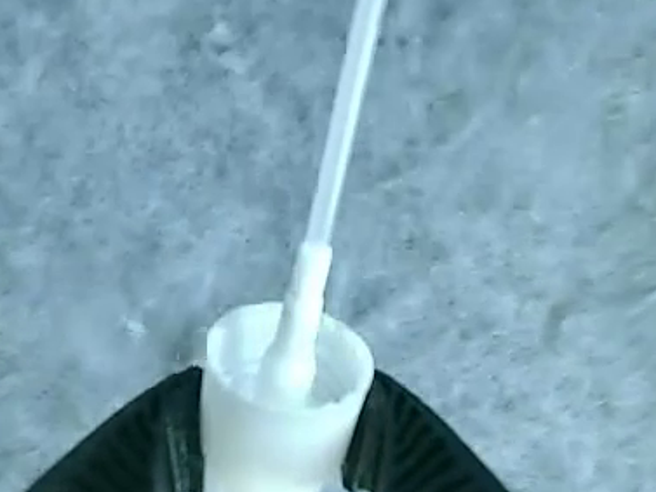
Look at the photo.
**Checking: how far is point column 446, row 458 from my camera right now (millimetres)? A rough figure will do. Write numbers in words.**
one hundred five millimetres

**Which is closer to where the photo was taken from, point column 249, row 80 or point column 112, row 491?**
point column 112, row 491

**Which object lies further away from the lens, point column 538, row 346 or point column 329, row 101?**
point column 538, row 346

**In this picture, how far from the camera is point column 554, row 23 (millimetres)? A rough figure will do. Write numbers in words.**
one hundred eighty-seven millimetres

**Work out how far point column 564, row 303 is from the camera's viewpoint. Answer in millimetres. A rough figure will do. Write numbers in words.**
two hundred ten millimetres

